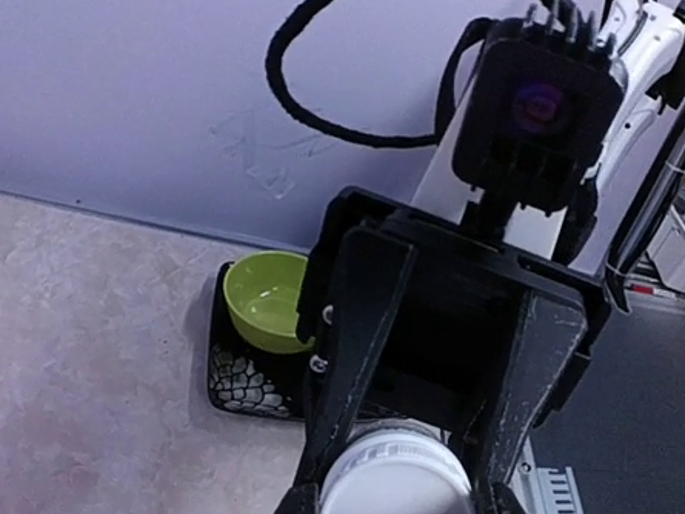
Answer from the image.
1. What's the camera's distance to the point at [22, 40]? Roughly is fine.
57 centimeters
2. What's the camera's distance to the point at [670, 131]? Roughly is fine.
60 centimeters
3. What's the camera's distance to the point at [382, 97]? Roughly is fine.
61 centimeters
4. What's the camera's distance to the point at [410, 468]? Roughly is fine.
9 centimeters
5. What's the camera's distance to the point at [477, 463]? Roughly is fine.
12 centimeters
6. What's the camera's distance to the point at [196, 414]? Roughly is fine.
45 centimeters
